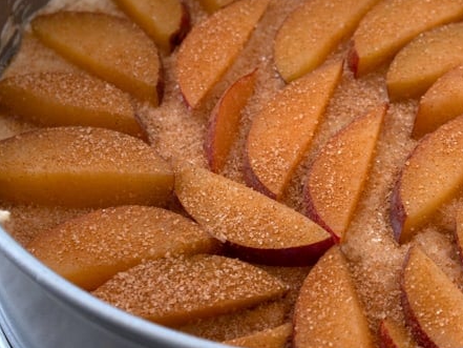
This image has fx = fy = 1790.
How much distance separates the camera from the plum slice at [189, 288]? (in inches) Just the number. 20.8
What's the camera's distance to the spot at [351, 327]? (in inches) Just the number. 20.6
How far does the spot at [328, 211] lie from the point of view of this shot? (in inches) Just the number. 21.9
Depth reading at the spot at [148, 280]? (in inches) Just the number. 20.9
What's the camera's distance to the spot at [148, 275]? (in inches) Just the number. 21.0
